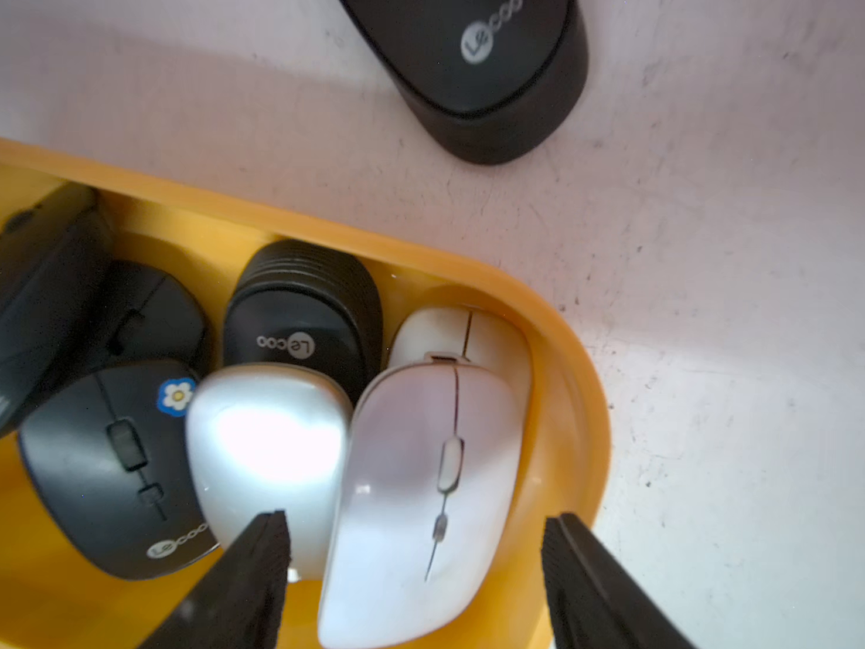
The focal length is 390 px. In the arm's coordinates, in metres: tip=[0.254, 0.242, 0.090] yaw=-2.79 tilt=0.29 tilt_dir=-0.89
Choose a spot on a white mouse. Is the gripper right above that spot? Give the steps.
White mouse: at (428, 478)
Where the gripper would land: (437, 466)
Gap right in the picture ≈ -0.002 m
Gap up in the picture ≈ -0.003 m
Picture right, in the arm's axes = (cos(yaw), sin(yaw)) = (cos(-2.79), sin(-2.79)) = (-0.939, -0.344)
Picture up, in the arm's axes = (-sin(yaw), cos(yaw)) = (0.344, -0.939)
Move = gap right × picture right + gap up × picture up = -0.002 × (-0.939, -0.344) + (-0.003) × (0.344, -0.939) = (0.001, 0.004) m
Goal = tip + move = (0.254, 0.242) + (0.001, 0.004) = (0.255, 0.246) m
Length of the move = √(0.001² + 0.004²) = 0.004 m
Lined up (within 0.02 m)? 0.004 < 0.02, so yes
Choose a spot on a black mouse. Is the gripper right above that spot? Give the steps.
Black mouse: at (100, 439)
Where the gripper would land: (437, 466)
Gap right in the picture ≈ -0.114 m
Gap up in the picture ≈ 0.002 m
Picture right, in the arm's axes = (cos(yaw), sin(yaw)) = (cos(-2.79), sin(-2.79)) = (-0.939, -0.344)
Picture up, in the arm's axes = (-sin(yaw), cos(yaw)) = (0.344, -0.939)
Move = gap right × picture right + gap up × picture up = -0.114 × (-0.939, -0.344) + 0.002 × (0.344, -0.939) = (0.108, 0.037) m
Goal = tip + move = (0.254, 0.242) + (0.108, 0.037) = (0.362, 0.279) m
Length of the move = √(0.108² + 0.037²) = 0.114 m
Lined up (within 0.02 m)? 0.114 ≥ 0.02, so no
